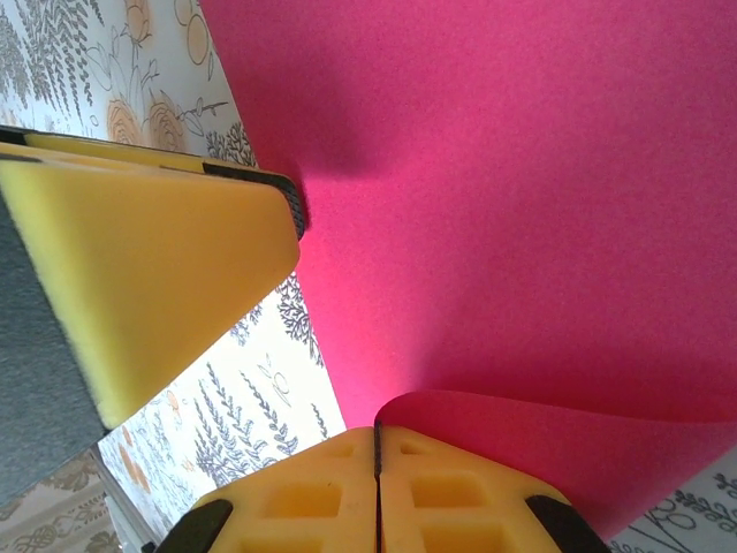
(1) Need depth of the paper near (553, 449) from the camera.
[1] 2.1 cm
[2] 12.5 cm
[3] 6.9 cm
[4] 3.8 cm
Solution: [3] 6.9 cm
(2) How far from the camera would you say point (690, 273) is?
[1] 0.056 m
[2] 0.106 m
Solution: [1] 0.056 m
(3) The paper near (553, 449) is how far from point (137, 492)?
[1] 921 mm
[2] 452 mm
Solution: [2] 452 mm
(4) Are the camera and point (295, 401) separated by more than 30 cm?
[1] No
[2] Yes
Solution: [1] No
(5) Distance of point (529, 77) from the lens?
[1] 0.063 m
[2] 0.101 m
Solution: [1] 0.063 m
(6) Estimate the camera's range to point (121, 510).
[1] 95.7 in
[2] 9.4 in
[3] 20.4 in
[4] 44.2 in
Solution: [3] 20.4 in
